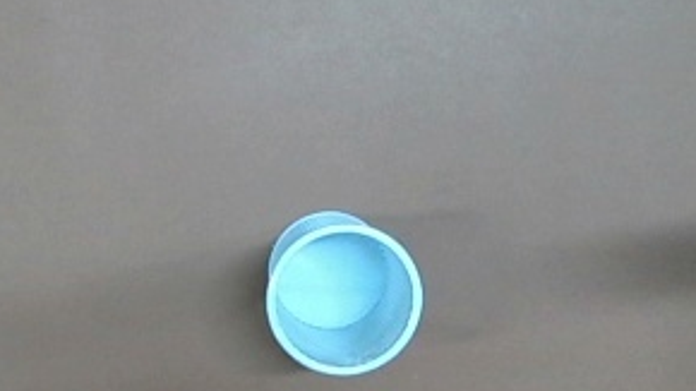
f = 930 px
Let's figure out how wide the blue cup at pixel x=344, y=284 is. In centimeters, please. 9.3 cm
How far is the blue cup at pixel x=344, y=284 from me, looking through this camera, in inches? 24.6 in
